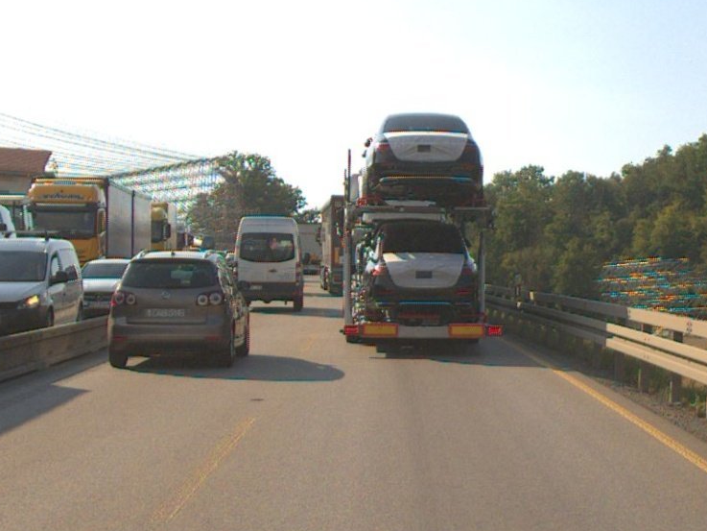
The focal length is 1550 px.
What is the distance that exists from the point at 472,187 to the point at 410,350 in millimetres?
2723

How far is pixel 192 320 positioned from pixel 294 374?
5.36 feet

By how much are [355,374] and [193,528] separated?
11.5m

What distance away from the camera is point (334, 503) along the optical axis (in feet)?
31.2

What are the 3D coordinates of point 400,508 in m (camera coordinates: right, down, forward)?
(0.29, 1.39, 9.36)

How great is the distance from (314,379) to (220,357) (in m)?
2.25

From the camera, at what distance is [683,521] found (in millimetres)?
8880

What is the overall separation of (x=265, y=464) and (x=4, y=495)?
212cm

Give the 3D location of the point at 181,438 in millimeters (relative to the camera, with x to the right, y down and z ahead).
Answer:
(-1428, 1371, 13024)

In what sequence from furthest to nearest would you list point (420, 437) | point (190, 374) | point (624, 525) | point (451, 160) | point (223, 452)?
point (451, 160), point (190, 374), point (420, 437), point (223, 452), point (624, 525)

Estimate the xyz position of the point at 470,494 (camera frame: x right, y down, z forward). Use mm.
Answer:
(752, 1388, 9890)

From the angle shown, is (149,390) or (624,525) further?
(149,390)

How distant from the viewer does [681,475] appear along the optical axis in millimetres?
10818

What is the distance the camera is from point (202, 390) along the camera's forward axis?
700 inches

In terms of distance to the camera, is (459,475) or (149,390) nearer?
(459,475)

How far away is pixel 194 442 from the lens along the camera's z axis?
12797mm

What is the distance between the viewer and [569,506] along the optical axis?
9.42 metres

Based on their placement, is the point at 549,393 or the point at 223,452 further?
the point at 549,393

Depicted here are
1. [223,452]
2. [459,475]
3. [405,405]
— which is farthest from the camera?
[405,405]

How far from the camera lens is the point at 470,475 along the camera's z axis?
10.8m

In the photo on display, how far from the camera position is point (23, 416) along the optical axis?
1487 cm

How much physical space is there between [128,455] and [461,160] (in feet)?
41.4

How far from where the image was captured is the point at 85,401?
53.5 ft
